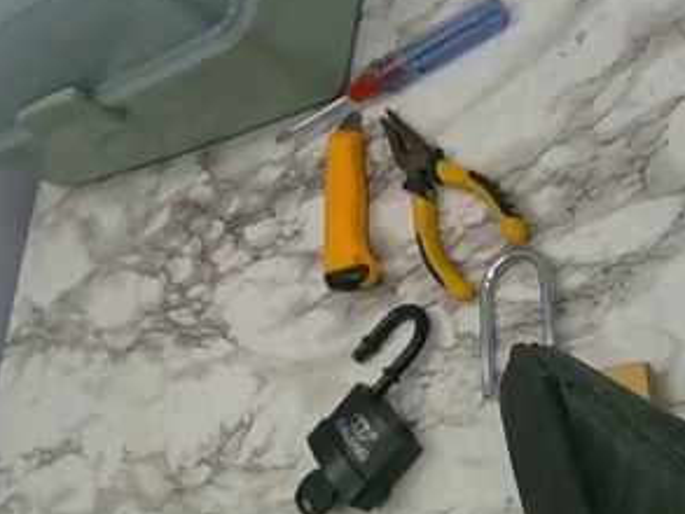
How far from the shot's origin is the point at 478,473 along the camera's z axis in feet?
1.559

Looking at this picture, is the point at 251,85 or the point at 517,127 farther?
the point at 251,85

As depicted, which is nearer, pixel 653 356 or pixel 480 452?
pixel 653 356

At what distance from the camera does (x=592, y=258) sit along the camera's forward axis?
0.472m

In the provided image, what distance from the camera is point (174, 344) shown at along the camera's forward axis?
2.300 feet

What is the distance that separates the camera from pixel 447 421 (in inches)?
19.65

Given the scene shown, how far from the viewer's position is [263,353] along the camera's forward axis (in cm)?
62.5

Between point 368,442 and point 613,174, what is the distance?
0.191 m

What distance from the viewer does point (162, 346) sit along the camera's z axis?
2.339 ft

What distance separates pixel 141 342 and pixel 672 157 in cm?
43.9

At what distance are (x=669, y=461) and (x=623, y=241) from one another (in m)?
0.383

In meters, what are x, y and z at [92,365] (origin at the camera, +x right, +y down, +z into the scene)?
(-0.215, 0.093, 0.775)

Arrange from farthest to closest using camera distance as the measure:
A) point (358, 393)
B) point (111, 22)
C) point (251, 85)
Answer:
point (251, 85) → point (111, 22) → point (358, 393)

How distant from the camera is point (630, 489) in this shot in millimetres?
106

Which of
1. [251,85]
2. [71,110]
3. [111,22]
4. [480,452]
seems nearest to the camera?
[480,452]

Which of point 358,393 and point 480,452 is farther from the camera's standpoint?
point 358,393

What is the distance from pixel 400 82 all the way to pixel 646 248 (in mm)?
225

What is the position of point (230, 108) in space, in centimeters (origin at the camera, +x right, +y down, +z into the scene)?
(-8.4, -11.0, 67.8)

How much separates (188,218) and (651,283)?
41.1cm

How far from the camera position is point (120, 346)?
755 mm

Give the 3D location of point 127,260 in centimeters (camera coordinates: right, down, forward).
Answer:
(-18.9, 0.3, 79.2)

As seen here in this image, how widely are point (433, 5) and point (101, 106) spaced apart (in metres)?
0.254

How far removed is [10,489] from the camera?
803 millimetres
